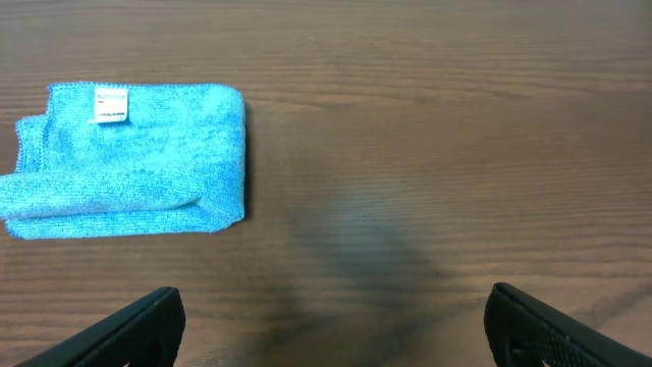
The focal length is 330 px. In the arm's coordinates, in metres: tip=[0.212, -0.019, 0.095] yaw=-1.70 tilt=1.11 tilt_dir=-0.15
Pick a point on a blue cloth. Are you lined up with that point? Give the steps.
Blue cloth: at (139, 176)
Going straight down, the gripper lands at: (319, 363)
Gap right in the image ≈ -0.119 m
Gap up in the image ≈ 0.101 m
Image right, in the arm's axes = (cos(yaw), sin(yaw)) = (cos(-1.70), sin(-1.70)) = (-0.129, -0.992)
Image up, in the arm's axes = (-sin(yaw), cos(yaw)) = (0.992, -0.129)
Move = gap right * image right + gap up * image up = -0.119 * (-0.129, -0.992) + 0.101 * (0.992, -0.129) = (0.116, 0.105) m
New position = tip + move = (0.212, -0.019) + (0.116, 0.105) = (0.328, 0.086) m
Length of the move = sqrt(0.116^2 + 0.105^2) = 0.156 m
Lined up (within 0.02 m)? 0.156 >= 0.02, so no
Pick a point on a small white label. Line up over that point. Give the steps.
Small white label: at (109, 96)
Going straight down, the gripper lands at: (319, 363)
Gap right in the image ≈ -0.162 m
Gap up in the image ≈ 0.170 m
Image right, in the arm's axes = (cos(yaw), sin(yaw)) = (cos(-1.70), sin(-1.70)) = (-0.129, -0.992)
Image up, in the arm's axes = (-sin(yaw), cos(yaw)) = (0.992, -0.129)
Move = gap right * image right + gap up * image up = -0.162 * (-0.129, -0.992) + 0.170 * (0.992, -0.129) = (0.190, 0.139) m
New position = tip + move = (0.212, -0.019) + (0.190, 0.139) = (0.402, 0.120) m
Length of the move = sqrt(0.190^2 + 0.139^2) = 0.235 m
Already lined up (within 0.02 m)? 0.235 >= 0.02, so no
